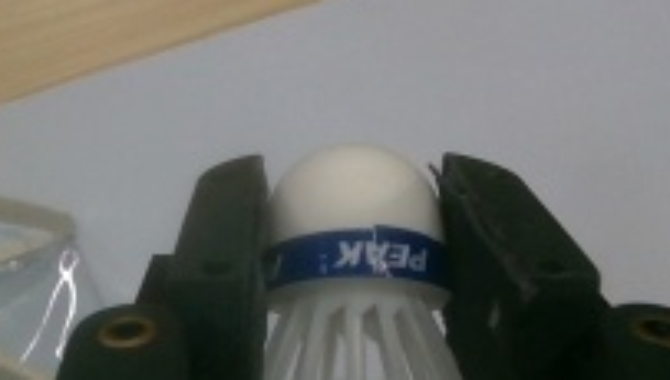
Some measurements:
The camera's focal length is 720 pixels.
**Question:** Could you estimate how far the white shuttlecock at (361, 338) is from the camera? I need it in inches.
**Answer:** That's 3.5 inches.

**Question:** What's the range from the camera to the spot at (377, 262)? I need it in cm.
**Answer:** The spot at (377, 262) sits about 9.3 centimetres away.

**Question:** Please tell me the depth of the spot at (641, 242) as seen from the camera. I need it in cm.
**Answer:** About 45.2 centimetres from the camera.

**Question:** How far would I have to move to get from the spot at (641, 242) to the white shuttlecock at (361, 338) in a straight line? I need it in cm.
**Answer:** About 40.6 centimetres, straight-line.

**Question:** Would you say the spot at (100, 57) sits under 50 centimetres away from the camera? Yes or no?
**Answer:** Yes

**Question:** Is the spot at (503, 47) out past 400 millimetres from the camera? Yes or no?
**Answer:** Yes

